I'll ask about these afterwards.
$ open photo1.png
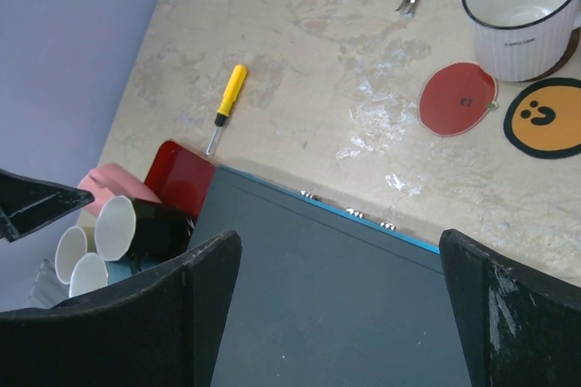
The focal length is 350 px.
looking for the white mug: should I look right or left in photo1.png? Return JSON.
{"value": "right"}
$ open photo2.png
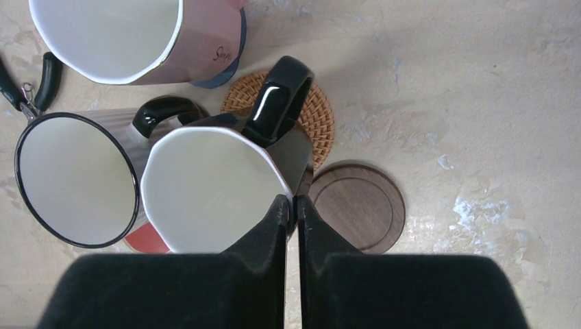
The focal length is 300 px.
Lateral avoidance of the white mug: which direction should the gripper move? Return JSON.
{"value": "right"}
